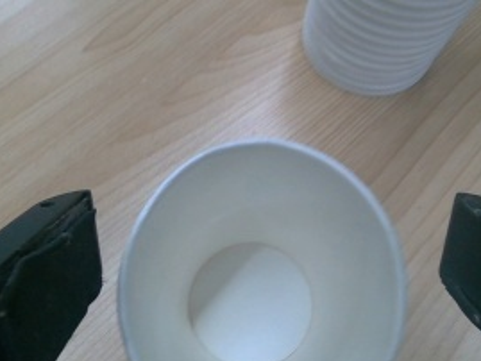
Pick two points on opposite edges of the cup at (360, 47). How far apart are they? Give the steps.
Physical size: about 6.5 cm
Edge pixels: (304, 47), (442, 47)
Apparent size = 442 - 304 = 138 px
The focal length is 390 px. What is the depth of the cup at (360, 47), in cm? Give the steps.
Distance from the camera = focal length * physical size / apparent size = 390 * 6.5 / 138 = 18.4 cm
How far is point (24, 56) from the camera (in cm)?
20.6
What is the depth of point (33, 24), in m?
0.212
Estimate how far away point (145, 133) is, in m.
0.194
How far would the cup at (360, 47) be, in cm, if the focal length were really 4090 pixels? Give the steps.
Distance from the camera = focal length * physical size / apparent size = 4090 * 6.5 / 138 = 192.6 cm
